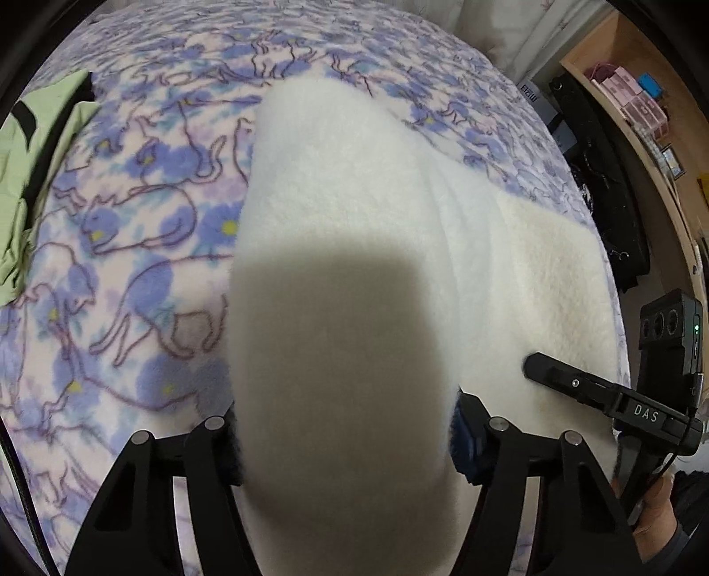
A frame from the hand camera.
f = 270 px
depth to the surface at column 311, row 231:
8.9 centimeters
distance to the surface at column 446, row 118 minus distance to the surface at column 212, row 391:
15.8 centimeters
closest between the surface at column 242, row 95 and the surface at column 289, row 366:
the surface at column 289, row 366
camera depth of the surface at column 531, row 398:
15.0 centimeters
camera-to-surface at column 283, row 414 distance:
7.3 centimeters
